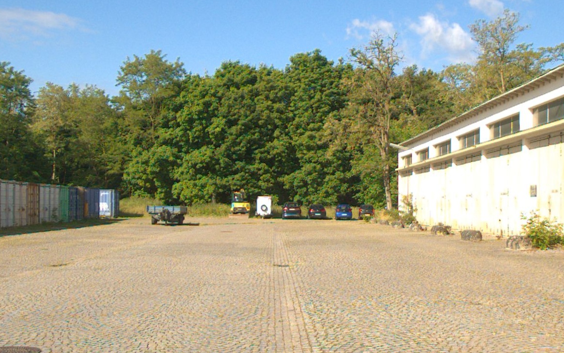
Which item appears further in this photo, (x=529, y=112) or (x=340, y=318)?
(x=529, y=112)

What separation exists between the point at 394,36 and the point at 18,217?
32.9 m

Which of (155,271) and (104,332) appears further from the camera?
(155,271)

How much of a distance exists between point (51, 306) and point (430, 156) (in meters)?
38.5

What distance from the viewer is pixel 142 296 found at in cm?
1336

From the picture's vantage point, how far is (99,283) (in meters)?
15.6

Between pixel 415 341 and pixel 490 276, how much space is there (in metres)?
7.35

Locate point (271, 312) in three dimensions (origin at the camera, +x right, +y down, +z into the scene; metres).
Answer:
(-0.16, 1.93, 11.60)

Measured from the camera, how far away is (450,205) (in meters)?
43.3

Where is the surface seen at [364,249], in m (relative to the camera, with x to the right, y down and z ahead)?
(2.74, 2.32, 25.91)

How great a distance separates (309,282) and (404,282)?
79.9 inches

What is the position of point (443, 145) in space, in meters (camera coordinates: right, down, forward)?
(9.47, -1.73, 45.95)

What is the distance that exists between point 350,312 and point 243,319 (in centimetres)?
157

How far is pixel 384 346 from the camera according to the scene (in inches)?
333

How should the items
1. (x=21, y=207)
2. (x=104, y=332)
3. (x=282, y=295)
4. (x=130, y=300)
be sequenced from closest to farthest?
(x=104, y=332) < (x=130, y=300) < (x=282, y=295) < (x=21, y=207)

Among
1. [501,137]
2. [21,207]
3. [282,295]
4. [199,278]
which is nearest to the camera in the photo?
[282,295]

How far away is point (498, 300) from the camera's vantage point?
38.8ft

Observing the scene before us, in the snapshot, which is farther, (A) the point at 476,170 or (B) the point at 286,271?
(A) the point at 476,170

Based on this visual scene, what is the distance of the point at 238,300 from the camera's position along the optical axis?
41.8 feet

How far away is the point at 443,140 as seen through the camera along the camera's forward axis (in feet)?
148

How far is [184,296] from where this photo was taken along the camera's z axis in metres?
13.4

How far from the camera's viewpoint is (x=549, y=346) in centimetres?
804

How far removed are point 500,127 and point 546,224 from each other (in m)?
11.0
